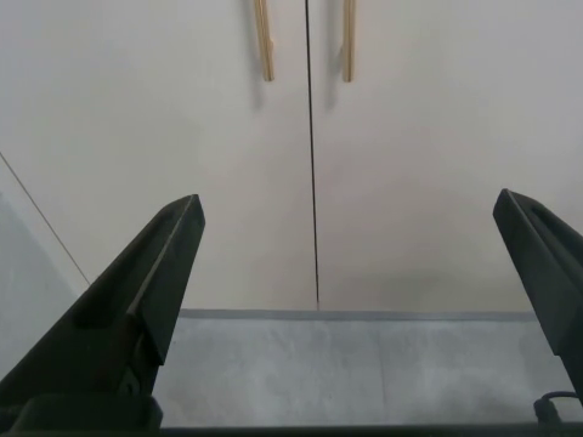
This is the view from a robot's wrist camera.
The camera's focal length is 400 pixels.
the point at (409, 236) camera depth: 0.506 m
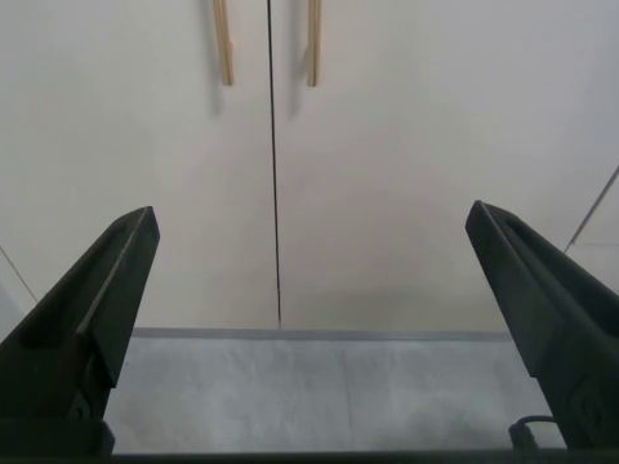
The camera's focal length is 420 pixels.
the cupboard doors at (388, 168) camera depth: 0.441 m
